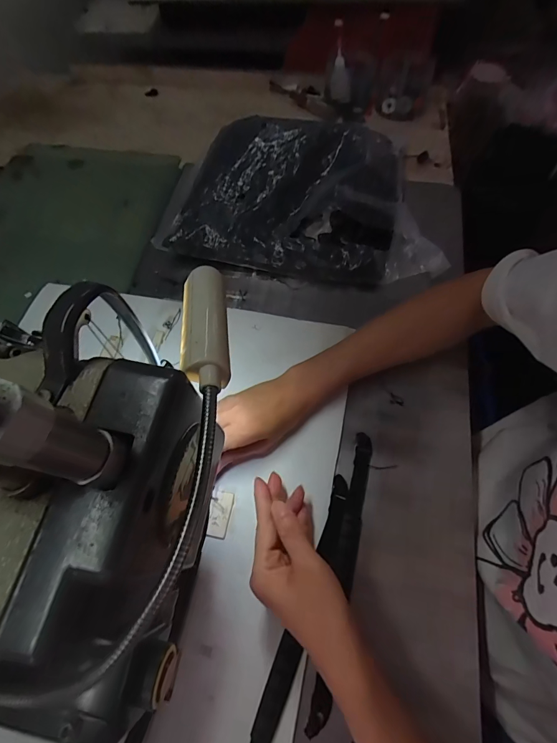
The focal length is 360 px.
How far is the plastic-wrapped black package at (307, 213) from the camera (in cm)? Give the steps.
Edge pixels: (169, 230), (449, 262)
Physical span ≈ 37.9 cm
Span in the image = √((449 − 169)² + (262 − 230)²) = 282 px
Distance from the camera = focal length × physical span ÷ span in the image = 360 × 37.9 ÷ 282 = 48.4 cm
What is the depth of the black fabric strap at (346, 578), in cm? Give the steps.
Edge pixels: (364, 433), (312, 738)
Physical span ≈ 26.8 cm
Span in the image = √((364 − 312)² + (738 − 433)²) = 309 px
Distance from the camera = focal length × physical span ÷ span in the image = 360 × 26.8 ÷ 309 = 31.2 cm
